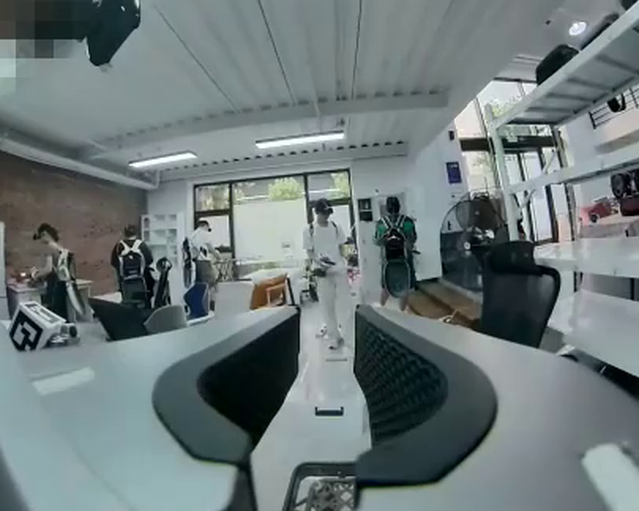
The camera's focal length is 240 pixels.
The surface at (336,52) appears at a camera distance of 63.1 in.
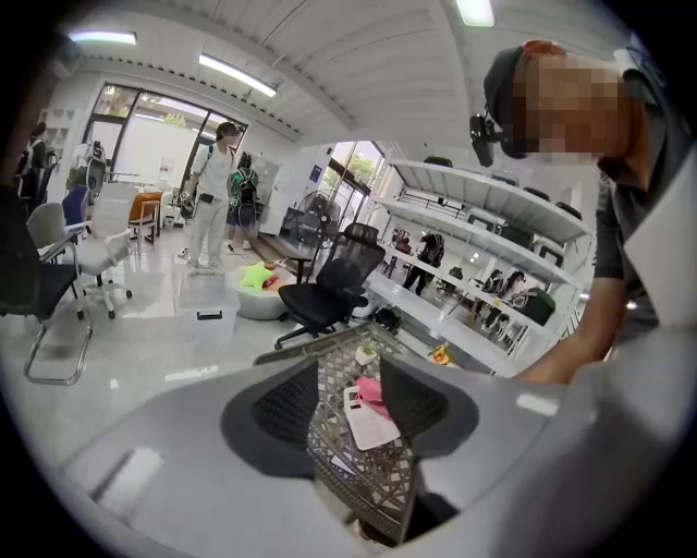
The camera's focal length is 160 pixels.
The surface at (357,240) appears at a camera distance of 56.7 in.
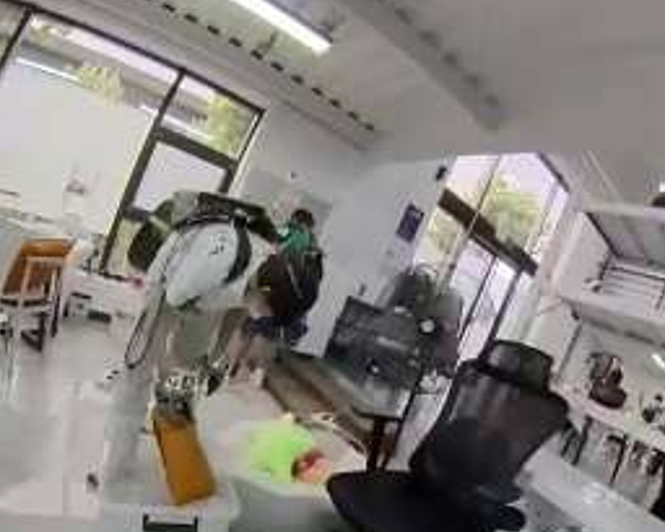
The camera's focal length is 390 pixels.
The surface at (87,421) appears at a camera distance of 74.1 in.
